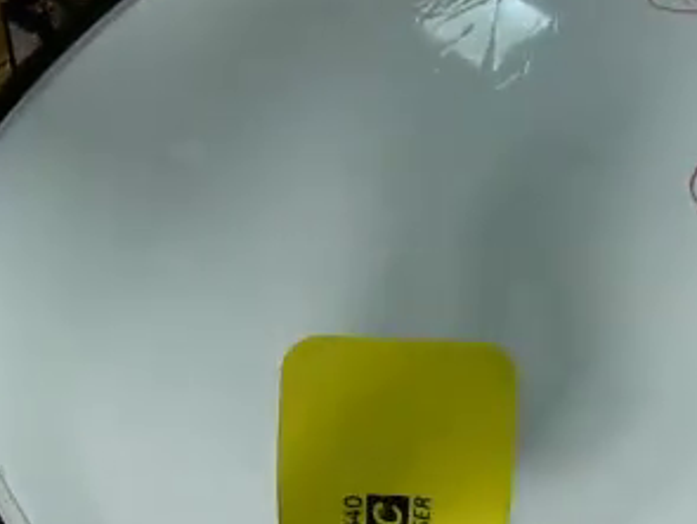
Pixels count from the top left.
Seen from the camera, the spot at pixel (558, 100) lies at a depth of 19 centimeters.
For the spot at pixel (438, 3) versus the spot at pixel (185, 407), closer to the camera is the spot at pixel (185, 407).
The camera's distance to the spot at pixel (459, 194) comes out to 19 centimeters.
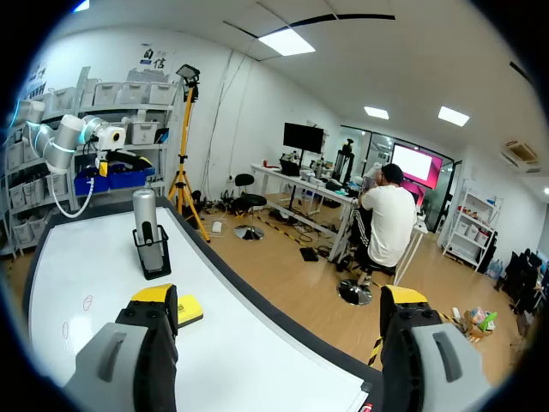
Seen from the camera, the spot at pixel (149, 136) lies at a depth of 139 centimeters.
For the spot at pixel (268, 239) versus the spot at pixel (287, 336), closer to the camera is the spot at pixel (287, 336).
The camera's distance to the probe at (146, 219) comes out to 28 centimeters.
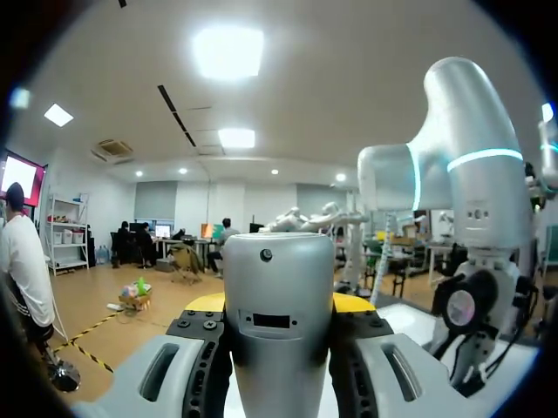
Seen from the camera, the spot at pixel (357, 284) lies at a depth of 209 centimeters.
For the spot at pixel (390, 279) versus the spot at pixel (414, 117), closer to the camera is the spot at pixel (414, 117).
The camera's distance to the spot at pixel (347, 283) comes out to 213 centimeters.
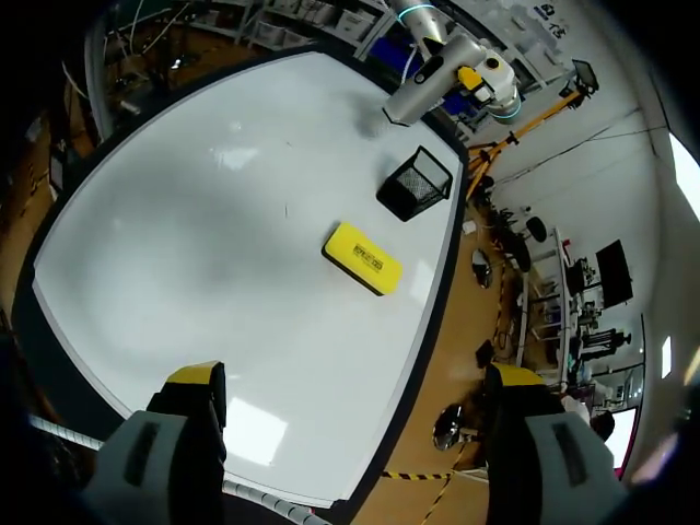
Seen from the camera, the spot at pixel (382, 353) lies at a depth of 30 centimeters.
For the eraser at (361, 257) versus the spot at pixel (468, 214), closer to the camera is the eraser at (361, 257).
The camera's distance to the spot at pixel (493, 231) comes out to 223 centimeters.
